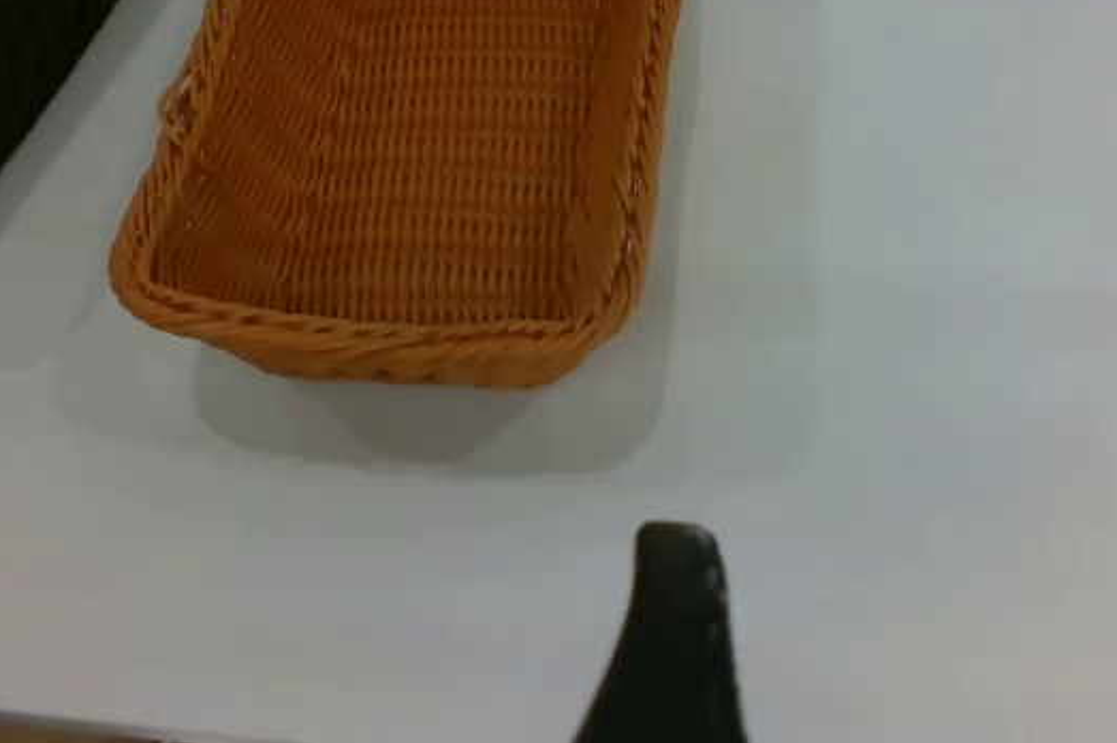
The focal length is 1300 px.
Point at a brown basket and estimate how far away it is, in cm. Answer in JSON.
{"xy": [374, 344], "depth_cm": 43.8}
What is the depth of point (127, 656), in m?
0.486
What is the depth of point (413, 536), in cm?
50.2
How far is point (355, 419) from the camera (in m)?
0.532
